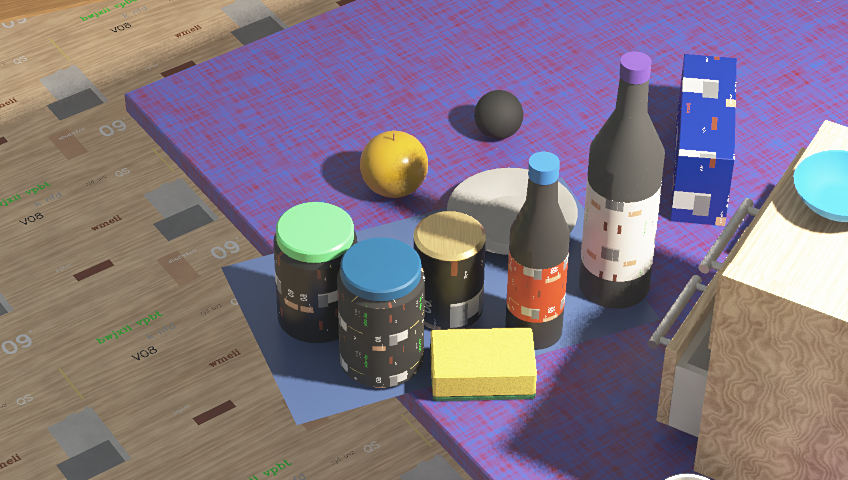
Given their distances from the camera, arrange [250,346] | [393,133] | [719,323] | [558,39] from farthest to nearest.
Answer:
1. [250,346]
2. [558,39]
3. [393,133]
4. [719,323]

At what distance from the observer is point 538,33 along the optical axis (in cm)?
253.9

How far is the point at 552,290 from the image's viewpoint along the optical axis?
2.09 meters

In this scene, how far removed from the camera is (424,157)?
2286 millimetres

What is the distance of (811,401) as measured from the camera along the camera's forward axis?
1880mm

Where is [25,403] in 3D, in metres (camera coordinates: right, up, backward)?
(-0.573, -0.235, -2.970)

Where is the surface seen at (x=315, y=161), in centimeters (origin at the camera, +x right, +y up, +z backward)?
(-12.4, 9.0, -235.8)

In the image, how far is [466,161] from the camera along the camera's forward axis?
92.91 inches

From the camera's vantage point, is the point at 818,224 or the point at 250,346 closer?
the point at 818,224

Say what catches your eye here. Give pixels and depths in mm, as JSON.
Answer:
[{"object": "can", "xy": [451, 269], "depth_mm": 2092}, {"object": "jar", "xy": [310, 269], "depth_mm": 2065}]

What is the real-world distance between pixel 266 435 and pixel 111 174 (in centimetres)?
62.9

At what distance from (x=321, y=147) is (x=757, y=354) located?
685 mm

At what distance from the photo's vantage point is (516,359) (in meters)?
2.08

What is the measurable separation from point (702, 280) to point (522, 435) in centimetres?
30.1

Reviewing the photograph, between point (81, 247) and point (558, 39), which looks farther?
point (81, 247)

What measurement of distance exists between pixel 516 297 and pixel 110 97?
5.076 ft

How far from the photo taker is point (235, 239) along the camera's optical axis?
10.591ft

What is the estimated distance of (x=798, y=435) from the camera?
75.43 inches
